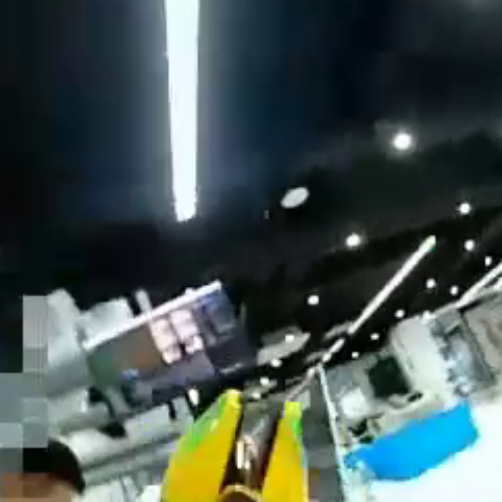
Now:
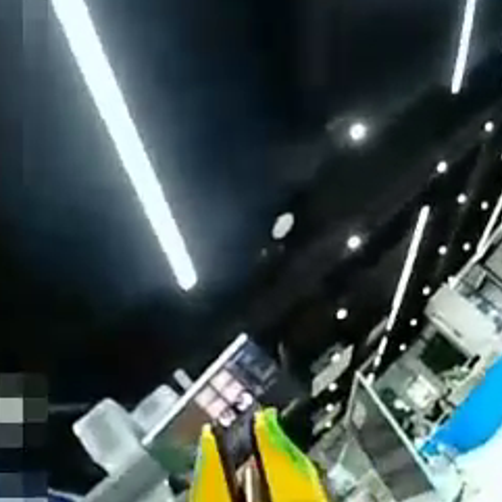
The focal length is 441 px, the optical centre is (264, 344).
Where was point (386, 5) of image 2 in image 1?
[484, 41]
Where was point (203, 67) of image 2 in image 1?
[287, 21]
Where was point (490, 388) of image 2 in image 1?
[428, 430]
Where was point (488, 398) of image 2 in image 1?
[422, 439]
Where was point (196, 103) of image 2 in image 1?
[266, 50]
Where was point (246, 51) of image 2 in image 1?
[335, 23]
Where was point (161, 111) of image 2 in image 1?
[229, 44]
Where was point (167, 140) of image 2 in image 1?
[223, 73]
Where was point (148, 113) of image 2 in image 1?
[217, 41]
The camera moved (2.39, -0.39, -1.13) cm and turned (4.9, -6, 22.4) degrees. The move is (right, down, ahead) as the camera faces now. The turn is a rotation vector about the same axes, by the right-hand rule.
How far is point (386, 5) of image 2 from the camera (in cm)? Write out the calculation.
Match in image 1: (484, 41)
Lens distortion: too large to triangulate
Depth ≈ 246.9 cm
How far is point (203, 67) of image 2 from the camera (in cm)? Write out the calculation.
Match in image 1: (287, 21)
Lens distortion: too large to triangulate
Depth ≈ 217.2 cm
